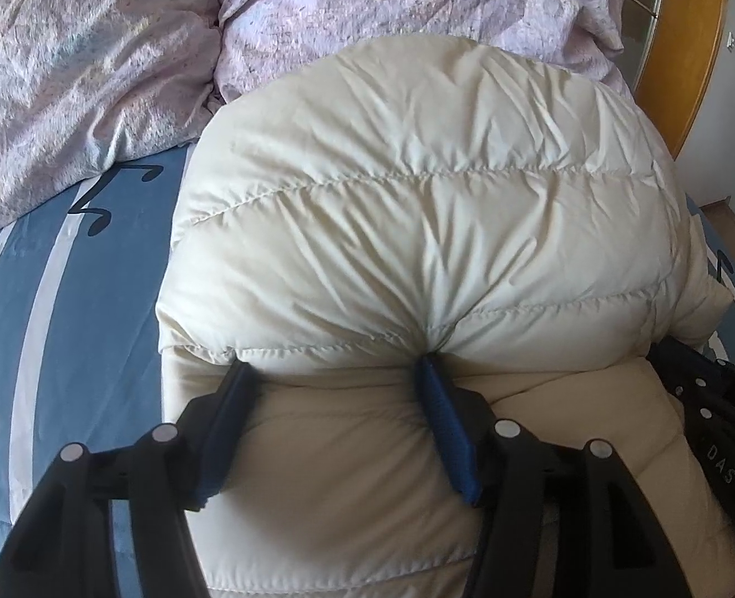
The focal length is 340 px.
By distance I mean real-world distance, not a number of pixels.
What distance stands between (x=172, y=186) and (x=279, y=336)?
22.7 centimetres

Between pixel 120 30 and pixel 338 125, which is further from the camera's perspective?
pixel 120 30

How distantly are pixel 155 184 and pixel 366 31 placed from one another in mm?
234

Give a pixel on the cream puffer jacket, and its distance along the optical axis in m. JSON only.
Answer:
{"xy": [422, 209], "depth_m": 0.094}

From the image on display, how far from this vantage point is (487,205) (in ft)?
0.31

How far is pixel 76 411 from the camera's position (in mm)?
136

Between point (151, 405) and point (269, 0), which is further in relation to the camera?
point (269, 0)

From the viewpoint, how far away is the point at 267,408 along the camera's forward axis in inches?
3.98

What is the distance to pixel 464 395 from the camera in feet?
0.31

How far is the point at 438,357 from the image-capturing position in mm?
112

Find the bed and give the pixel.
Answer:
[35, 320]

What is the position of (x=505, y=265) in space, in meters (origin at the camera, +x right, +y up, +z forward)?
(0.042, 0.010, 0.098)

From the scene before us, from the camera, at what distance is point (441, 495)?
8.4 cm

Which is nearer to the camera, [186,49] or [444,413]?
[444,413]

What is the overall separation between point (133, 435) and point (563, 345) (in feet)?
0.65

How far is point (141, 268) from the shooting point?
7.71 inches

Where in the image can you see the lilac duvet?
[62,60]

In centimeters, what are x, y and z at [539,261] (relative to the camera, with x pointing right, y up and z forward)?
(5.3, 1.1, 9.6)

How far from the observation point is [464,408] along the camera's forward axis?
3.47 inches

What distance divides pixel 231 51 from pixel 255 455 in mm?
339
